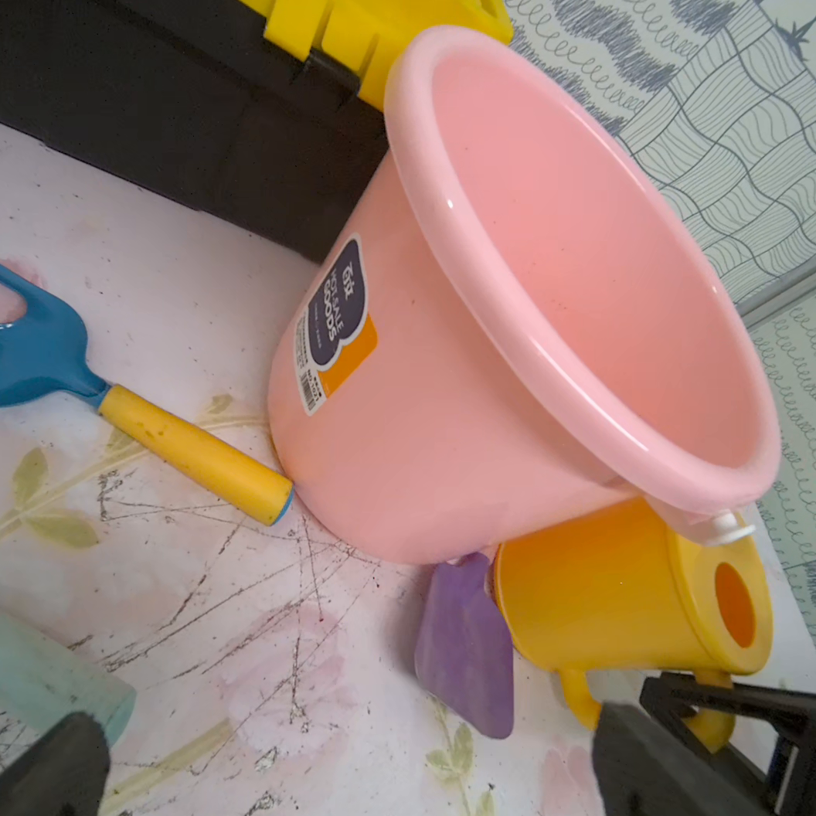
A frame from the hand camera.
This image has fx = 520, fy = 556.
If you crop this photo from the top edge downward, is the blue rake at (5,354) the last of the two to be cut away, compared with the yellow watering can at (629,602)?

no

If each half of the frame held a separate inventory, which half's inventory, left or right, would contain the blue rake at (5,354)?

left

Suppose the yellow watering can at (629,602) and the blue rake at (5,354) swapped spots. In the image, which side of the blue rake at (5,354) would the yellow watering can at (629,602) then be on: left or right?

left

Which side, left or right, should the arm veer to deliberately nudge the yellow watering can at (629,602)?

right

